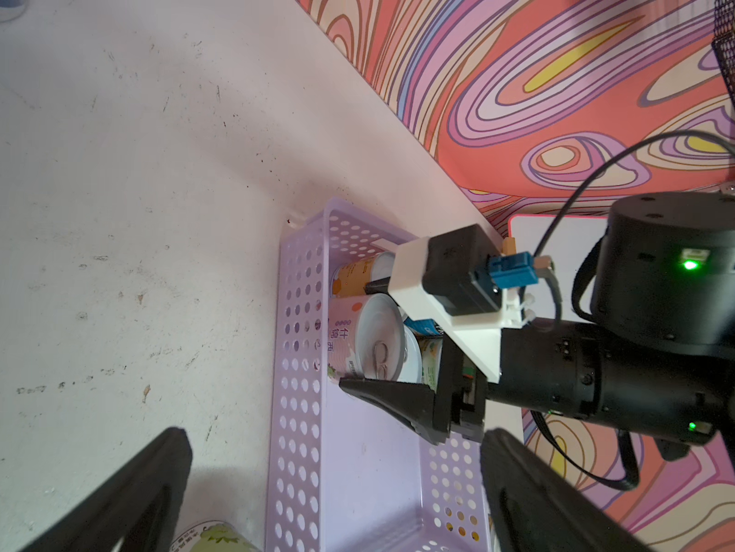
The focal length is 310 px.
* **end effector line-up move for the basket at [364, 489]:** 34 mm right, 263 mm down
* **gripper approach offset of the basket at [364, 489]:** 137 mm
